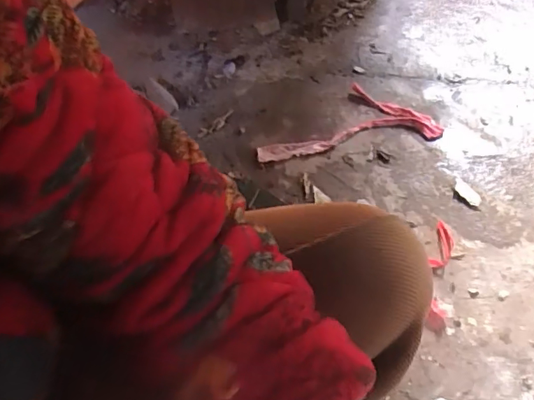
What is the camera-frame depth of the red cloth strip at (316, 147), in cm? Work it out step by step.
Edge pixels: (256, 154), (444, 128)
True size across the line of sight: about 40.3 cm
Apparent size = sqrt((444 - 256)^2 + (154 - 128)^2) = 190 px
Focal length: about 490 px
Distance = focal length * true size / apparent size = 490 * 40.3 / 190 = 103.9 cm
